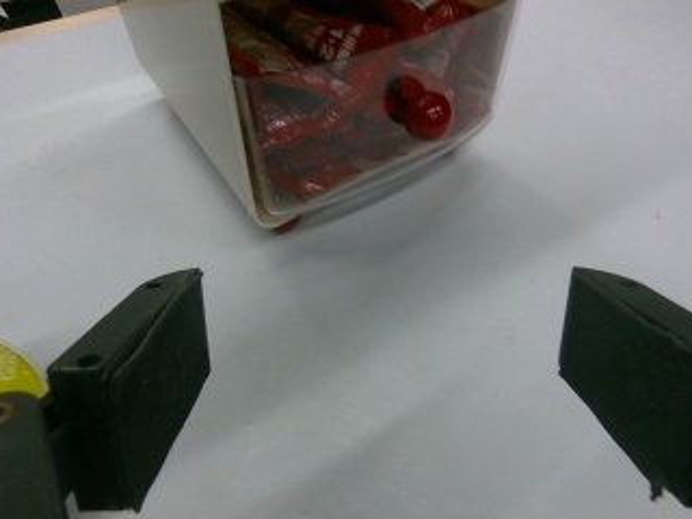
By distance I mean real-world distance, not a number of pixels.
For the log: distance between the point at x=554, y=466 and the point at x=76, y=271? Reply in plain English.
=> The real-world distance between the point at x=554, y=466 and the point at x=76, y=271 is approximately 193 mm.
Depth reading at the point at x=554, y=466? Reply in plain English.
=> The point at x=554, y=466 appears at a camera distance of 141 mm.
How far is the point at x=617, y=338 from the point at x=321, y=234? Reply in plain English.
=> The distance separating the point at x=617, y=338 and the point at x=321, y=234 is roughly 141 mm.
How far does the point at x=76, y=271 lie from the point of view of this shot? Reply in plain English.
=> The point at x=76, y=271 appears at a camera distance of 195 mm.
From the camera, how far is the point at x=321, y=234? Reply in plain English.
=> The estimated depth of the point at x=321, y=234 from the camera is 207 mm.
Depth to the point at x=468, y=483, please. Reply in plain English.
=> The z-distance from the camera to the point at x=468, y=483 is 139 mm.
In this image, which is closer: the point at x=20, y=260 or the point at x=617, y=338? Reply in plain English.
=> Between the point at x=20, y=260 and the point at x=617, y=338, the one more in the foreground is the point at x=617, y=338.
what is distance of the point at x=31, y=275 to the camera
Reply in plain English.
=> Along the camera's viewing axis, the point at x=31, y=275 is 194 mm out.
